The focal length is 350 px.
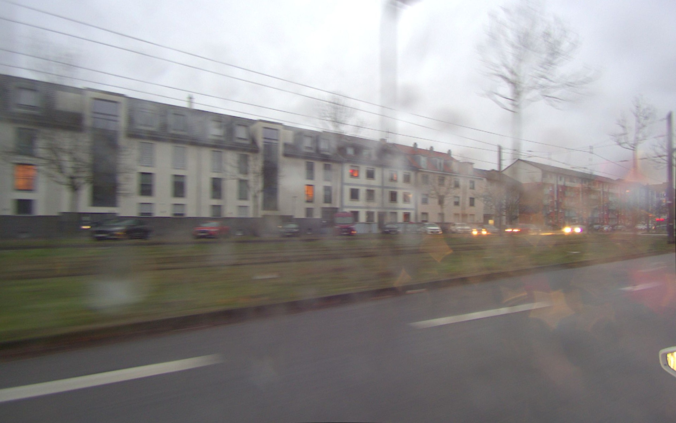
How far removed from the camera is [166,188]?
34449mm

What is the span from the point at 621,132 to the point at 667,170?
19.5ft

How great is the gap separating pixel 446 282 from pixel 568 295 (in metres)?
2.30

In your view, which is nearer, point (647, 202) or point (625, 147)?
point (625, 147)

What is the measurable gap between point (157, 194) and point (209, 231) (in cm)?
1169

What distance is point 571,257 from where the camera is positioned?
12.1 metres

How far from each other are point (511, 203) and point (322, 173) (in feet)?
114

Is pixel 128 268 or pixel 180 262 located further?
pixel 180 262

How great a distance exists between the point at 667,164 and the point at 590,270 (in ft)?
64.8

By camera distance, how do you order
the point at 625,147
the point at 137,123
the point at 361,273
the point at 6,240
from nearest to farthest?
the point at 361,273 < the point at 6,240 < the point at 625,147 < the point at 137,123

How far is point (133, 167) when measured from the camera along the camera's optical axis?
32.8 meters

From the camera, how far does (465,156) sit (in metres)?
28.3

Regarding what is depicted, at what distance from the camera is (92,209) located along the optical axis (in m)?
31.1

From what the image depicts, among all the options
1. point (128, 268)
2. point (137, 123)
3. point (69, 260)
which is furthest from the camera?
point (137, 123)

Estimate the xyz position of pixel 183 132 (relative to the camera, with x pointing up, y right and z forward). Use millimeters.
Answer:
(7971, -15945, 35285)

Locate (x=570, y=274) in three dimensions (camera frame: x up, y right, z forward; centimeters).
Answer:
(-151, 602, 905)

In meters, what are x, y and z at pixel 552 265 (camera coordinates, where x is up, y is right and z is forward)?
(-1.53, 6.53, 10.66)

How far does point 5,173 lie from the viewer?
27621 mm

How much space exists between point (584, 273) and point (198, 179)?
113 ft

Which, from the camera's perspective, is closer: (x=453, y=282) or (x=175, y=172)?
(x=453, y=282)

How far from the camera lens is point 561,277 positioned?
347 inches

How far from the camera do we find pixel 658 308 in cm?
589

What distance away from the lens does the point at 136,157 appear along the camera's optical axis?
32.9 m
